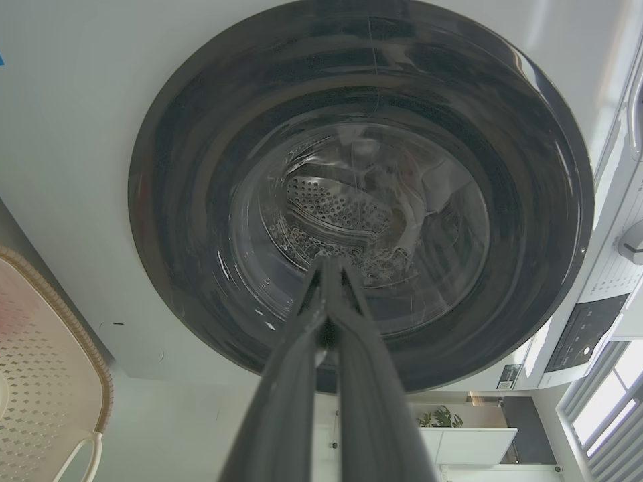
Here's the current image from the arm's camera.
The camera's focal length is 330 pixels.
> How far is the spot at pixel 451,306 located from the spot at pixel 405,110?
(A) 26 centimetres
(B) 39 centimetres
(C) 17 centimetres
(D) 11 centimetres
A
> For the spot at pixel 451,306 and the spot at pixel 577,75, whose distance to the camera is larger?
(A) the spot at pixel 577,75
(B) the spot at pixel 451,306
B
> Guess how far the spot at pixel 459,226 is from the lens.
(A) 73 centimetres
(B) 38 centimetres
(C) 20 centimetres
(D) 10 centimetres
B
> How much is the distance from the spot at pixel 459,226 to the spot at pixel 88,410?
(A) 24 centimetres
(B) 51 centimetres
B
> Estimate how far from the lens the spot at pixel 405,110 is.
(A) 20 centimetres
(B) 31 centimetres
B
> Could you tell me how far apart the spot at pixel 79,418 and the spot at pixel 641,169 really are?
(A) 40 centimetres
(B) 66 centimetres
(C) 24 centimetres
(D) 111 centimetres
B
